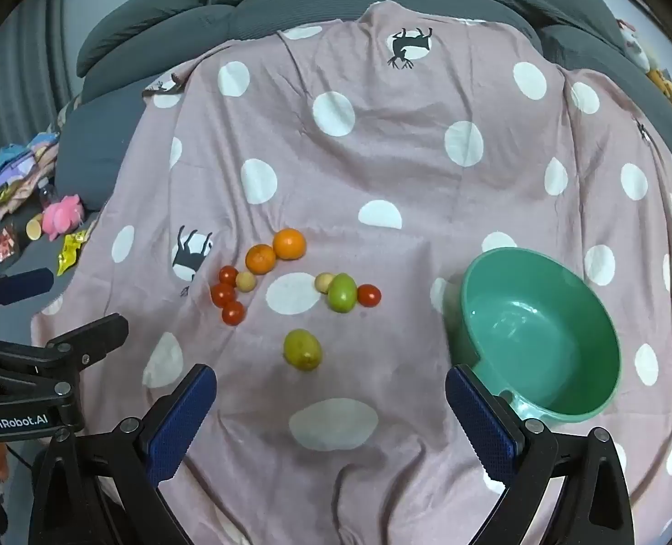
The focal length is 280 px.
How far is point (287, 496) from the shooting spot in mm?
166

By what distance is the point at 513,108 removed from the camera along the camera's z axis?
0.31 metres

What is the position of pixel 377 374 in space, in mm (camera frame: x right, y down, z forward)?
(41, 97, 255)

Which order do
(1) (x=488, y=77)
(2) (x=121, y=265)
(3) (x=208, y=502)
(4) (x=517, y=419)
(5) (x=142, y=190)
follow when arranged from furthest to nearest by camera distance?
(5) (x=142, y=190) → (2) (x=121, y=265) → (1) (x=488, y=77) → (3) (x=208, y=502) → (4) (x=517, y=419)

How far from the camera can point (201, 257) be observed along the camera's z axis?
0.36 meters

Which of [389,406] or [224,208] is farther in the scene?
[224,208]

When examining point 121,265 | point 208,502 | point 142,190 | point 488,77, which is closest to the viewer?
point 208,502

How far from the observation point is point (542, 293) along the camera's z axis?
0.29 meters

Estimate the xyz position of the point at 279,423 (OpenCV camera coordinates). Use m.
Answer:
(-0.045, 0.119, 0.196)

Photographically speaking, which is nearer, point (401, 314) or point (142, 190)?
point (401, 314)

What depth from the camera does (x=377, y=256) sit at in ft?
1.23

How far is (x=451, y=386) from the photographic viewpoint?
0.315 feet

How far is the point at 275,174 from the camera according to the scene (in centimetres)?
40.3

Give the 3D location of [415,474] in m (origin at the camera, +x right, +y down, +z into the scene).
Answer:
(0.057, 0.142, 0.155)

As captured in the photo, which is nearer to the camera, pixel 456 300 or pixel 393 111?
pixel 456 300

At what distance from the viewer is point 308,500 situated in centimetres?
16.6

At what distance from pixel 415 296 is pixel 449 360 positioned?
0.10 metres

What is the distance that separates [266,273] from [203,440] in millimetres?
229

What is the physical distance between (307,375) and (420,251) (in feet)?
0.70

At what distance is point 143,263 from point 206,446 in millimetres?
287

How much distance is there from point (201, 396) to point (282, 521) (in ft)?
0.53

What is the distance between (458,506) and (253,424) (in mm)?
184

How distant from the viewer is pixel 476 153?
36.4 centimetres
